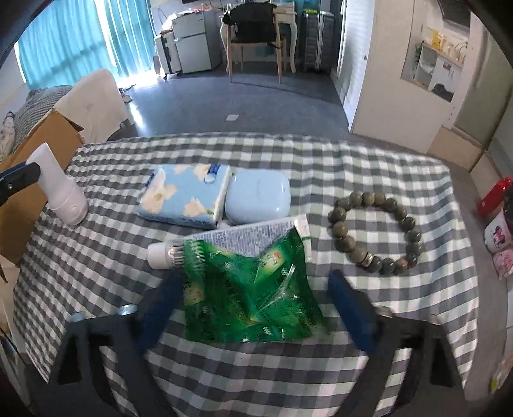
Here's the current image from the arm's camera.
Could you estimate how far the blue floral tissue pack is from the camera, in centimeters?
14.5 centimetres
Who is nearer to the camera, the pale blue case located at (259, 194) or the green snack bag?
The green snack bag
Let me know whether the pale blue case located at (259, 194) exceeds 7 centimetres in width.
No
